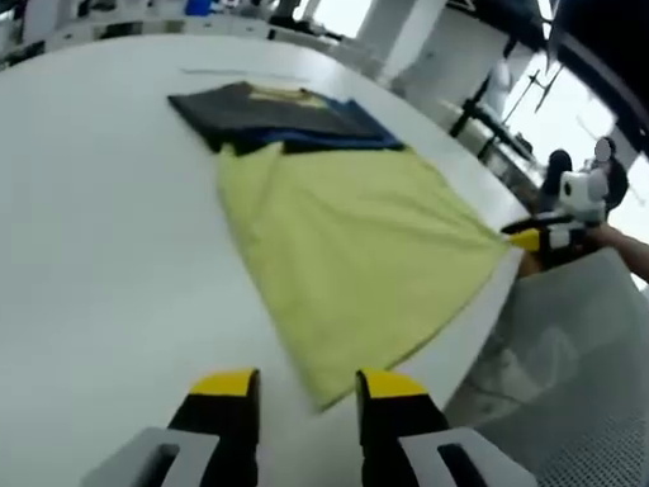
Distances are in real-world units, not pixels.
the point at (x=311, y=353) / the point at (x=137, y=217) distance: 14.5 cm
the point at (x=527, y=240) range from camera: 31.4 cm
the point at (x=131, y=113) camera depth: 23.0 cm
point-to-point distance the point at (x=232, y=114)–the point at (x=131, y=113): 12.8 cm
line length the point at (x=200, y=168) to the point at (x=527, y=240): 42.3 cm
range to the point at (x=232, y=114): 27.8 cm
